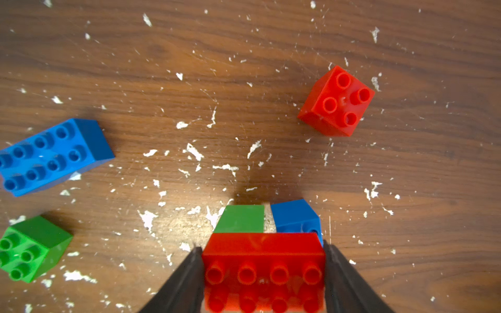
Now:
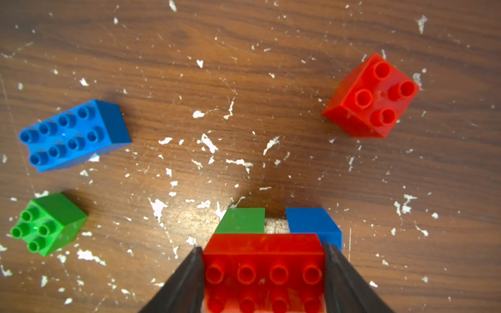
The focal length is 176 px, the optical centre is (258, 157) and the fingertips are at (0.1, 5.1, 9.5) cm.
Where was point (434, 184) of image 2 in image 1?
[394, 170]
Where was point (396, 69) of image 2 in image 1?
[354, 78]
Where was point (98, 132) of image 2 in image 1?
[80, 151]
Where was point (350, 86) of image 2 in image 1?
[319, 95]
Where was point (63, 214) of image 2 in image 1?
[46, 237]
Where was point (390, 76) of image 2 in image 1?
[350, 85]
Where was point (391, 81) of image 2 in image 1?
[351, 89]
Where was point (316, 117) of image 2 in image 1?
[293, 120]
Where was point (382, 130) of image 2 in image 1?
[347, 130]
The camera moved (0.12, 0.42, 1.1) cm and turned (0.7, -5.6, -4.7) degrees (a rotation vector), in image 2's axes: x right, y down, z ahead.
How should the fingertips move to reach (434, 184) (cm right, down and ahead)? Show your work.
Same point in image 1: (394, 170)
Lens distortion: small
Without the rotation = (394, 170) rotated by (-0.7, 5.6, 4.7) degrees = (422, 186)
Disparity in x = 422 − 434 = -12 px
Pixels from centre = 422 − 258 = 164 px
Depth = (focal length × move right − pixels from centre × move ahead) / disparity = (176 × 0.12 − 164 × 1.1) / (-12) = (21.12 − 180.4) / (-12) = -159.28 / (-12) = 13.3 cm
Right of the camera ≈ 13.3 cm
Down from the camera ≈ 1.8 cm
Offset = (right, down, depth) − fingertips = (13.3, 1.8, 13.3) − (0.1, 5.1, 9.5) = (13.2, -3.3, 3.8) cm
Would closing now pinch that exact spot? no
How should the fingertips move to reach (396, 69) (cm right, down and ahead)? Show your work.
Same point in image 1: (354, 78)
Lens distortion: small
Without the rotation = (354, 78) rotated by (-0.7, 5.6, 4.7) degrees = (384, 85)
Disparity in y = 85 − 69 = 16 px
Pixels from centre = 85 − 157 = -72 px
Depth = (focal length × move down − pixels from centre × move ahead) / disparity = (176 × 0.42 − (-72) × 1.1) / 16 = (73.92 − (-79.2)) / 16 = 153.12 / 16 = 9.6 cm
Right of the camera ≈ 7.5 cm
Down from the camera ≈ -4.5 cm
Offset = (right, down, depth) − fingertips = (7.5, -4.5, 9.6) − (0.1, 5.1, 9.5) = (7.4, -9.6, 0.1) cm
Would closing now pinch that exact spot? no
